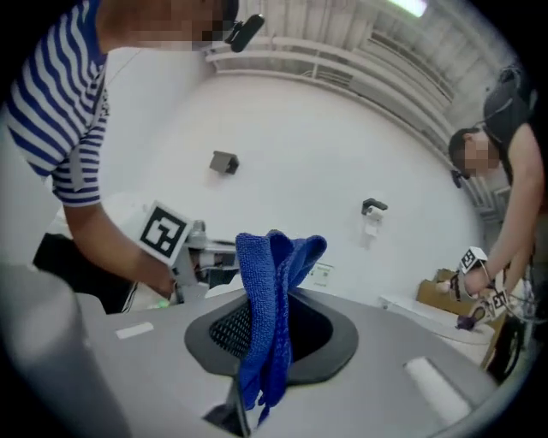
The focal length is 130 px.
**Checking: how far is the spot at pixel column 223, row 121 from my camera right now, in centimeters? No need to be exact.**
97cm

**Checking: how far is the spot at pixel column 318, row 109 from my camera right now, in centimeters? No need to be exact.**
102cm

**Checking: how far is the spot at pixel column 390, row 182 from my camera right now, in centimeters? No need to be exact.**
90cm

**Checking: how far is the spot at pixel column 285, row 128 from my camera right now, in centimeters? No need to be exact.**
96cm

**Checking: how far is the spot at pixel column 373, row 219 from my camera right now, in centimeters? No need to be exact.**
78cm

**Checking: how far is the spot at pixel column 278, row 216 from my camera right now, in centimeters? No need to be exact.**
83cm

